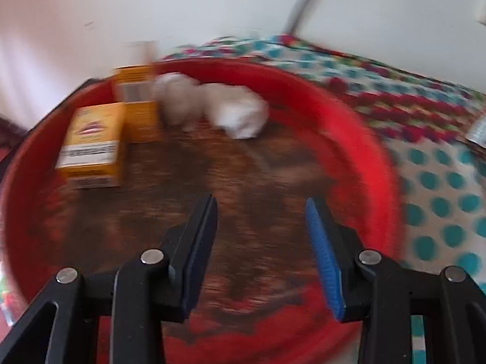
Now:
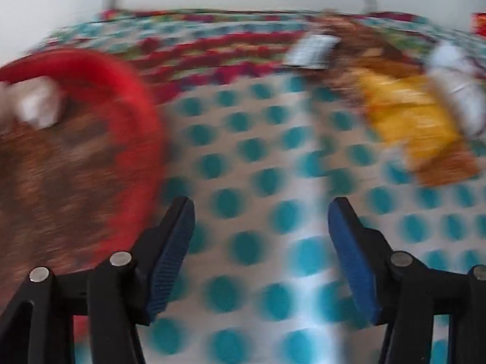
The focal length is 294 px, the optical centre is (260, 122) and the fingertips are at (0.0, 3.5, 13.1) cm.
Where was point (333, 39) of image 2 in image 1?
out of view
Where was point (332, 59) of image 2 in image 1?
out of view
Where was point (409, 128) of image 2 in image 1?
out of view
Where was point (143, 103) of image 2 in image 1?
[371, 146]
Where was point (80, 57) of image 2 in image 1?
[285, 80]
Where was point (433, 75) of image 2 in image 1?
out of view
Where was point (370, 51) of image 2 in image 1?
out of view
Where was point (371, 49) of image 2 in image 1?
out of view
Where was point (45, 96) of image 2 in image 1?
[255, 110]
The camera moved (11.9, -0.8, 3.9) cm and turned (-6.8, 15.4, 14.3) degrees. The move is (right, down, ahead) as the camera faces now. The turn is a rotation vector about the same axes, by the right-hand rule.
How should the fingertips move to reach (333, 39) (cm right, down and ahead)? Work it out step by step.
Same point in image 1: out of view, so can't triangulate
Depth by eye ≈ 26.0 cm
Right of the camera ≈ 6.8 cm
Down from the camera ≈ -7.8 cm
Offset = (right, down, depth) − fingertips = (6.8, -7.8, 26.0) − (0.0, 3.5, 13.1) = (6.8, -11.3, 12.9) cm
If I closed now, would that point be between the fingertips? no
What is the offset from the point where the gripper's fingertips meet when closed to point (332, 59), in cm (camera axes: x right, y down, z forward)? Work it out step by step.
Same point in image 1: out of view, so can't triangulate
Depth by eye ≈ 27.5 cm
Right of the camera ≈ 7.0 cm
Down from the camera ≈ -6.2 cm
Offset = (right, down, depth) − fingertips = (7.0, -6.2, 27.5) − (0.0, 3.5, 13.1) = (7.0, -9.7, 14.4) cm
If I closed now, would that point be between the fingertips? no
